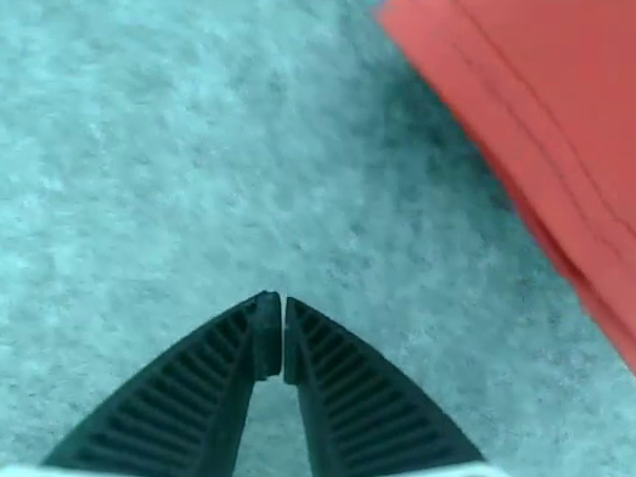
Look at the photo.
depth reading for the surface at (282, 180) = 17 centimeters
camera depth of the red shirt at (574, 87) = 12 centimeters
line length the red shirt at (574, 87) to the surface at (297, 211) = 9 centimeters
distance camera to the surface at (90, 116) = 17 centimeters
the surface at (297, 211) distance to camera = 18 centimeters
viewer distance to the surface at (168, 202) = 17 centimeters
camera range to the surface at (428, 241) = 18 centimeters
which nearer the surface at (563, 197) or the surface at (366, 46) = The surface at (563, 197)
